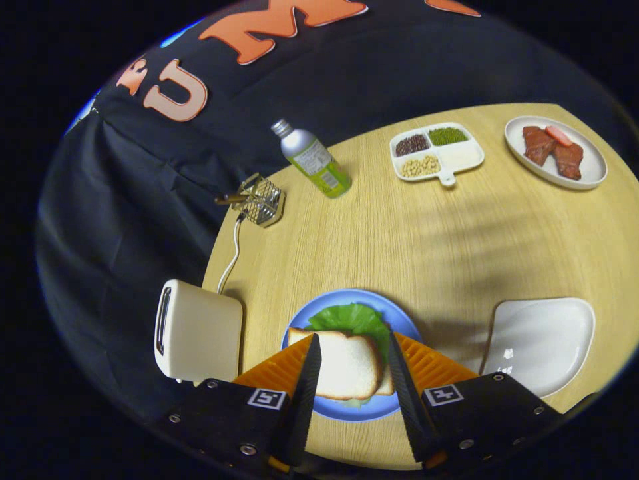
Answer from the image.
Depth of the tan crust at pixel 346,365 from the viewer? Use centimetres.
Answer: about 20.3 centimetres
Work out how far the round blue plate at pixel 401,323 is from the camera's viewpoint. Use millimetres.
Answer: about 209 millimetres
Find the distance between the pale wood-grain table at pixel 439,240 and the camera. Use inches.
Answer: about 10.0 inches
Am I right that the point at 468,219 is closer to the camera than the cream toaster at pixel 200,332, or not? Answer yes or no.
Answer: yes
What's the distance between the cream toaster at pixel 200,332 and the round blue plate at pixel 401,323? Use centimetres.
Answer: about 33.8 centimetres
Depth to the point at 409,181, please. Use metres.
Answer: about 0.337 metres
